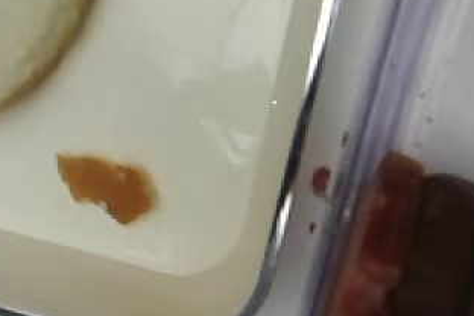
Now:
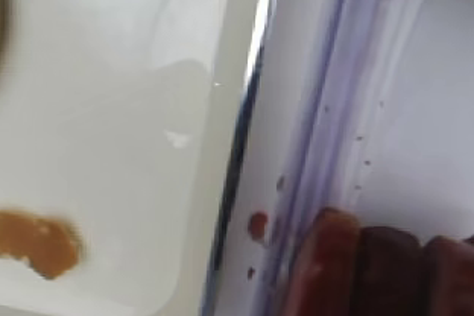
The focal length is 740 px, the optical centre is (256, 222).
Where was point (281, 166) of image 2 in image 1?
[346, 122]
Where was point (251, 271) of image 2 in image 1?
[312, 225]
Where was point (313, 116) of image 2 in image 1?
[380, 72]
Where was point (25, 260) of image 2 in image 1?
[102, 205]
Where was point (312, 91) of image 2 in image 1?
[380, 48]
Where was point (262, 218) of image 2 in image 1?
[325, 172]
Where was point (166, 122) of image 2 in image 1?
[240, 74]
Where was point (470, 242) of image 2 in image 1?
out of view
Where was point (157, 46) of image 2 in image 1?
[235, 0]
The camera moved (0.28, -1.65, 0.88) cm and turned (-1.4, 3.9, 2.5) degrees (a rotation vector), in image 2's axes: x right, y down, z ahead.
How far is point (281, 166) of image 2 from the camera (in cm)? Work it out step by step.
Same point in image 1: (346, 122)
Lens distortion: small
Corrected for the turn = (346, 122) rotated by (1.4, -3.9, -2.5) degrees = (291, 101)
Disparity in y = 101 - 166 = -65 px
Pixels from centre = 101 - 222 = -121 px
Depth = (focal length × move down - pixels from centre × move ahead) / disparity = (740 × (-1.65) - (-121) × 0.88) / (-65) = (-1221 - (-106.48)) / (-65) = -1114.52 / (-65) = 17.1 cm
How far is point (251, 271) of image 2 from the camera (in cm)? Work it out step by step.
Same point in image 1: (312, 225)
Lens distortion: small
Corrected for the turn = (312, 225) rotated by (1.4, -3.9, -2.5) degrees = (261, 206)
Disparity in y = 206 - 271 = -65 px
Pixels from centre = 206 - 222 = -16 px
Depth = (focal length × move down - pixels from centre × move ahead) / disparity = (740 × (-1.65) - (-16) × 0.88) / (-65) = (-1221 - (-14.08)) / (-65) = -1206.92 / (-65) = 18.6 cm
